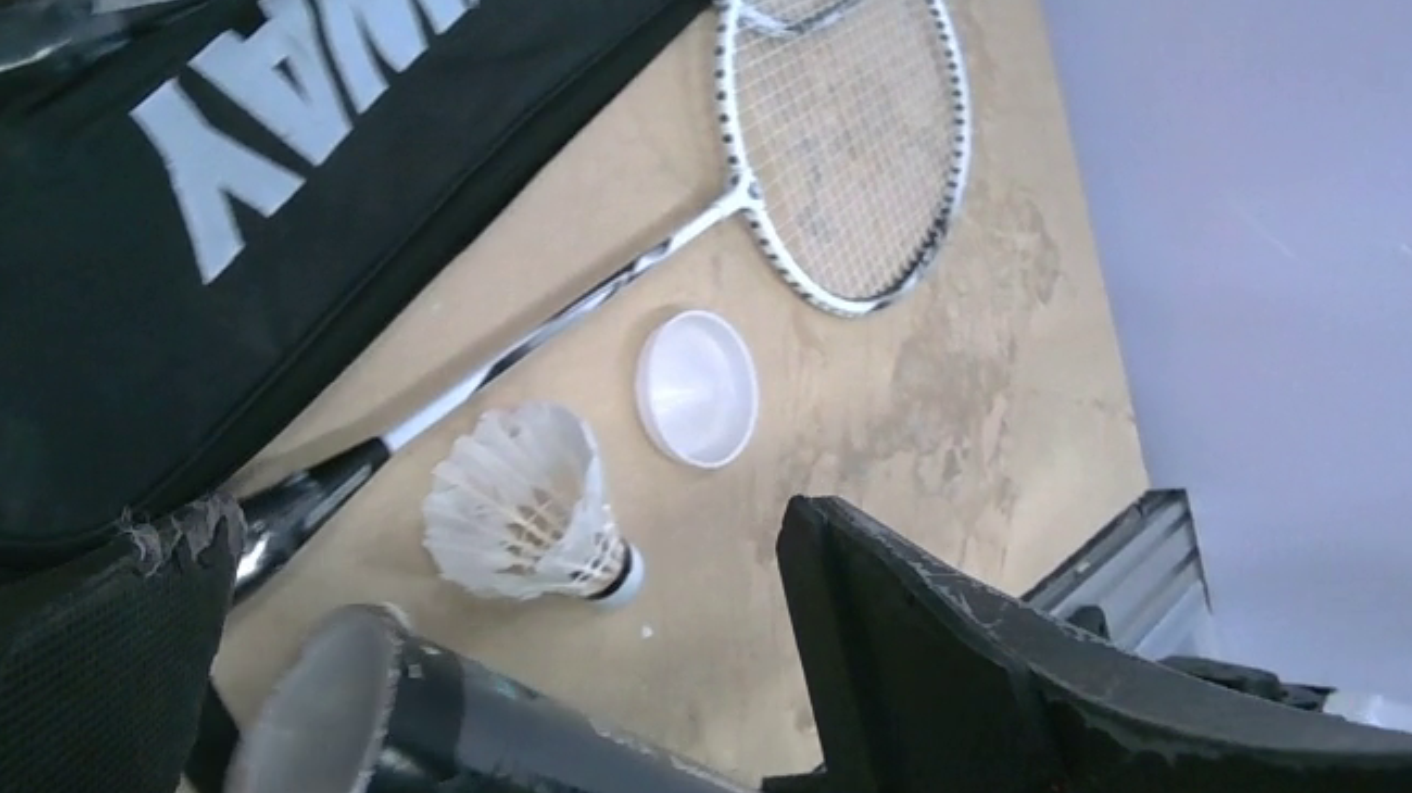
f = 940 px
Bucketing x into two bins where bin 0 is the right half, which does the white shuttlecock @ (494, 522) fall in, column 1 or column 0?
Answer:
column 1
If the arm picks up objects in order from the left of the image to the right, which does it grab first, the white shuttlecock @ (494, 522) or the silver racket @ (846, 96)?
Answer:
the white shuttlecock
Suppose a person claims the white shuttlecock @ (494, 522) is farther from the lens than the silver racket @ (846, 96). Is that person wrong or right?
Answer:
wrong
